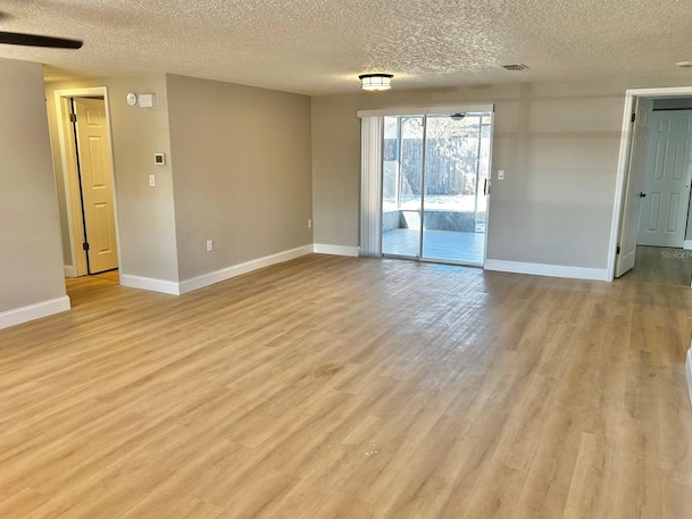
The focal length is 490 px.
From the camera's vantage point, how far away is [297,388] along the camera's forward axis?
318cm

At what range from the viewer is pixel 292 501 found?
2.13m

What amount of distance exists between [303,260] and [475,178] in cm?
268

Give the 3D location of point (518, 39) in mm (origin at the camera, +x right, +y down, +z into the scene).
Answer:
(1233, -1575, 3495)

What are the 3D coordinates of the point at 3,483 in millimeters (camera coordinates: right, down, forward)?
(-1575, 1030, 2248)

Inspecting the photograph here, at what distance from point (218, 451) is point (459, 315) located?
2761 mm

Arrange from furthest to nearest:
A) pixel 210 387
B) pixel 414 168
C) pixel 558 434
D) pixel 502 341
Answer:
pixel 414 168 > pixel 502 341 > pixel 210 387 > pixel 558 434

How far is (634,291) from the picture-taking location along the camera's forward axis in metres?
5.38

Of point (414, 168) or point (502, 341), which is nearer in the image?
point (502, 341)

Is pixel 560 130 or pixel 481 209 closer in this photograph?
pixel 560 130

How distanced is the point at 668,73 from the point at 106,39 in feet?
17.2

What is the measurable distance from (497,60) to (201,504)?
4087mm

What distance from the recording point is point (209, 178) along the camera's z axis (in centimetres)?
553

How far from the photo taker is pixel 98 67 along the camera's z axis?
4605 millimetres

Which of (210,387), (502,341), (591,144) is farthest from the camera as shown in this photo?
(591,144)

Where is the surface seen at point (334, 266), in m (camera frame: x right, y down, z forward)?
(-0.16, 0.09, 6.70)

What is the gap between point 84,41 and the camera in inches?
137

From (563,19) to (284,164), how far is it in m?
4.39

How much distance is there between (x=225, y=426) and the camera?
273 centimetres

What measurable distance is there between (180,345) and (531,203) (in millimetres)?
4427

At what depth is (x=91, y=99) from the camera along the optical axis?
227 inches

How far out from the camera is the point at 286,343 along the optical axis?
12.9 feet
